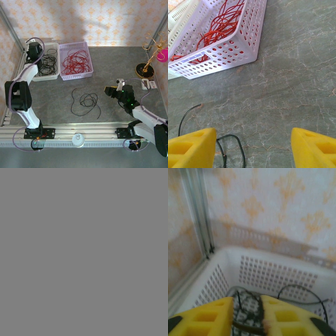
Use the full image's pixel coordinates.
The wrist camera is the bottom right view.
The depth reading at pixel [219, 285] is 29.2 centimeters.
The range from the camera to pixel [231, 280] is 33.4 centimeters.
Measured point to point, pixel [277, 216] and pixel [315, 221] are 8.0 centimeters apart.
